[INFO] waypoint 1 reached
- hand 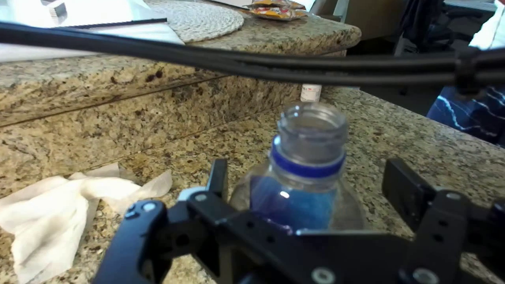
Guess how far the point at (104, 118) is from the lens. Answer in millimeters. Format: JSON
{"estimate_mm": 327}
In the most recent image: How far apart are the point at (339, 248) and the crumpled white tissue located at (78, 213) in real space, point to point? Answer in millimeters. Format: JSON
{"estimate_mm": 274}
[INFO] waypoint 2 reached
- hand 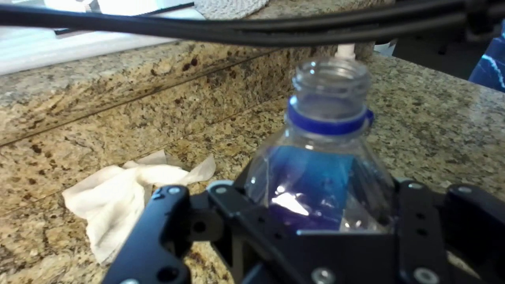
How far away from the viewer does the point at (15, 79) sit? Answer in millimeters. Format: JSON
{"estimate_mm": 302}
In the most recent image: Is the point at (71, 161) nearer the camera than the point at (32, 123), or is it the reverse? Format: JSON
{"estimate": "point at (32, 123)"}
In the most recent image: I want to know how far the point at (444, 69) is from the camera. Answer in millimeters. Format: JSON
{"estimate_mm": 2286}
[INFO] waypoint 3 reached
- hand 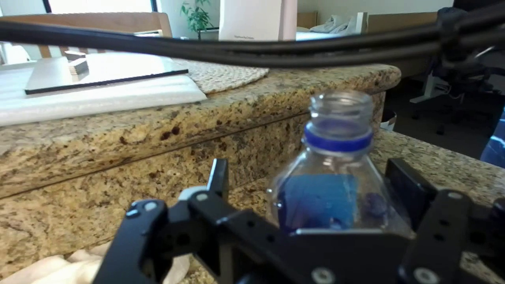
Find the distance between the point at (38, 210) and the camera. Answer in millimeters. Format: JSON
{"estimate_mm": 251}
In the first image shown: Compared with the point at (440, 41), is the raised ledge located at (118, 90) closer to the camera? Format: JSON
{"estimate": true}
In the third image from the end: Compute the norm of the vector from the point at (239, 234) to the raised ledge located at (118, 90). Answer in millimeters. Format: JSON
{"estimate_mm": 278}
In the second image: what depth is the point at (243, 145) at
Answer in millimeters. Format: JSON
{"estimate_mm": 384}
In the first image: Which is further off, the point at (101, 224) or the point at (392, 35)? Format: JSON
{"estimate": "point at (392, 35)"}
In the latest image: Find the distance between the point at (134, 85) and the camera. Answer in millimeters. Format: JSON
{"estimate_mm": 356}
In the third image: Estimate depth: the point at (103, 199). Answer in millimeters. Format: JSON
{"estimate_mm": 280}
